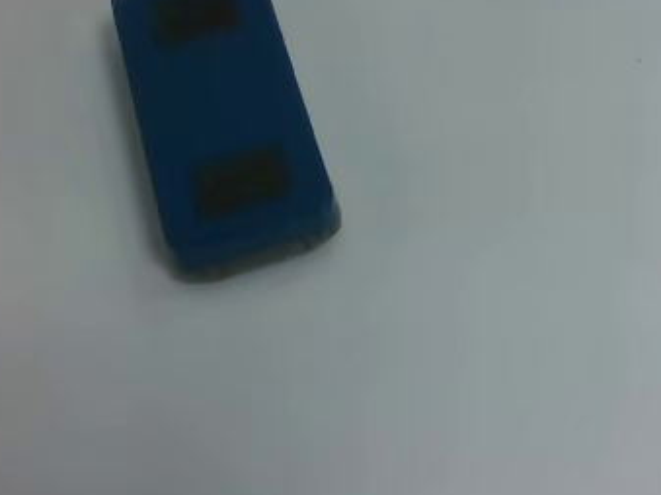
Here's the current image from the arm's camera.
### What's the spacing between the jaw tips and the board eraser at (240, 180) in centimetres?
I'd put it at 26.4 cm.

